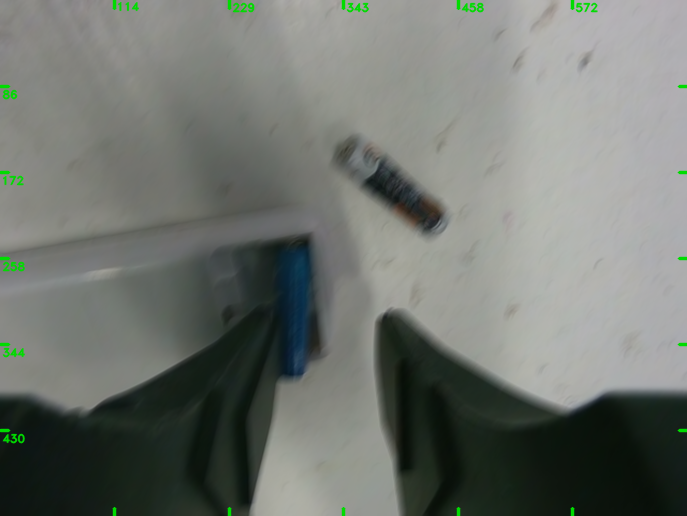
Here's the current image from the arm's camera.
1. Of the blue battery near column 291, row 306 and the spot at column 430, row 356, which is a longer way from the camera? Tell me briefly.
The more distant is the blue battery near column 291, row 306.
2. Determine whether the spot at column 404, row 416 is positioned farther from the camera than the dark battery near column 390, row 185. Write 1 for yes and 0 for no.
0
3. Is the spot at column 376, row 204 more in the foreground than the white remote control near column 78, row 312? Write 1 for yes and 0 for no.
0
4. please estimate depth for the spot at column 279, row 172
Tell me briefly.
13.6 centimetres or so.
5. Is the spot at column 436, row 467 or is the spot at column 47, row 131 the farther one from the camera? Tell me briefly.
It would be the spot at column 47, row 131.
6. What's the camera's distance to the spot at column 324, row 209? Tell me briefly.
Roughly 14.6 centimetres.
